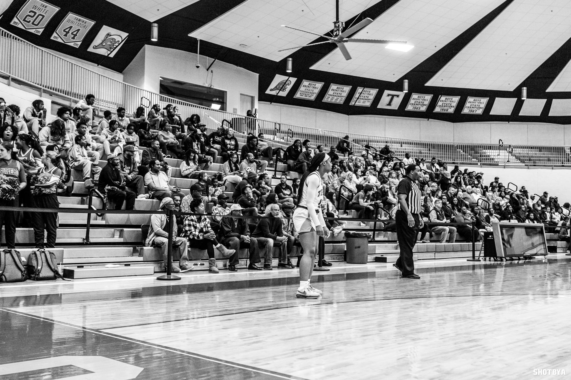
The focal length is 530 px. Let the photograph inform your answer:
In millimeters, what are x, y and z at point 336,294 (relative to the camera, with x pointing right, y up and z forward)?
(580, -1201, 6074)

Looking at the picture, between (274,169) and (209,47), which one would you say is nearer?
(274,169)

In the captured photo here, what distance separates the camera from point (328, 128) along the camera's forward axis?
2959cm

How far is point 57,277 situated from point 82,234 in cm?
167

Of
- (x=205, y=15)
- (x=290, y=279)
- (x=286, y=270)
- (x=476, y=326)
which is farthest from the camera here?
(x=205, y=15)

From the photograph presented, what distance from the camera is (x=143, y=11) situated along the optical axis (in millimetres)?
18469

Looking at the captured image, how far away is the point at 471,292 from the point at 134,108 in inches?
593

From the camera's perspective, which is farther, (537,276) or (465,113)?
(465,113)

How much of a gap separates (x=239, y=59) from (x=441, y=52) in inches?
377

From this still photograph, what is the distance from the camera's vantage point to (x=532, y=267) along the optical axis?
35.4ft

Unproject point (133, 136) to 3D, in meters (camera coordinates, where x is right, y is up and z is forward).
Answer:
(-3.59, 1.27, 12.54)

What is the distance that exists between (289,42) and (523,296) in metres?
18.0

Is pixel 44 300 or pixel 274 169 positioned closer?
pixel 44 300

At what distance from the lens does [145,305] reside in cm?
500

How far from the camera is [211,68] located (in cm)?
2380

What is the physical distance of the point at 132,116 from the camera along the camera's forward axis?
15969mm

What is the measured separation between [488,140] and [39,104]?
27.2 m

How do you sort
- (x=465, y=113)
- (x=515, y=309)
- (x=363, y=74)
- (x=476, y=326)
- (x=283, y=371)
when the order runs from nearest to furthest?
1. (x=283, y=371)
2. (x=476, y=326)
3. (x=515, y=309)
4. (x=363, y=74)
5. (x=465, y=113)

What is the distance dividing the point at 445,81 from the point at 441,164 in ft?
21.1

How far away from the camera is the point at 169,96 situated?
67.7ft

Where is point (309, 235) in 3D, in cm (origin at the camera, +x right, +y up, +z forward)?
(27, -51, 595)

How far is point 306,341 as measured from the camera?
3.57m

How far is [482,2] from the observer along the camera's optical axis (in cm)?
2130
